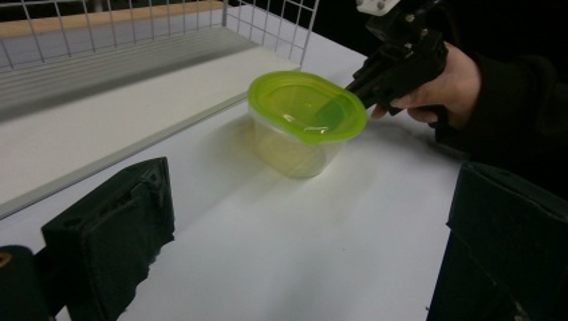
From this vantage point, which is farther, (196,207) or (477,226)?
(196,207)

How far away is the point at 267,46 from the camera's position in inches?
18.77

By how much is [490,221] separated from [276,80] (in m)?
0.224

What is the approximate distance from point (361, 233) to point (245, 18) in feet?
1.557

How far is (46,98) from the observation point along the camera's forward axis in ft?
0.837

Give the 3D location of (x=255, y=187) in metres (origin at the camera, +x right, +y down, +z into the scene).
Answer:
(-0.025, 0.023, 0.251)

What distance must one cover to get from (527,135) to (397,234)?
0.596ft

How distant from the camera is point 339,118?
10.48 inches

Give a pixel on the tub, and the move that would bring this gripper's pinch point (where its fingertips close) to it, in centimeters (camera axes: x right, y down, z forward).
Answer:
[304, 119], offset (1.0, -4.7, 16.7)

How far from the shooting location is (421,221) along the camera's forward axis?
0.264m

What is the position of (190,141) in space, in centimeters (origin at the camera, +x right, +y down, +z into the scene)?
(-8.8, -1.9, 27.6)

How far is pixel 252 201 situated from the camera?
0.787 ft

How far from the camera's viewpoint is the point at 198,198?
0.754ft

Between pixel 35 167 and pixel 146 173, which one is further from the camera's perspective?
pixel 35 167

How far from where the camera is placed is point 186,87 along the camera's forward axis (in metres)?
0.315

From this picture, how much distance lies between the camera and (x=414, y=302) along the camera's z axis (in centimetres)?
20.4

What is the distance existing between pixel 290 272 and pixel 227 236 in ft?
0.170

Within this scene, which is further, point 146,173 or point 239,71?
point 239,71
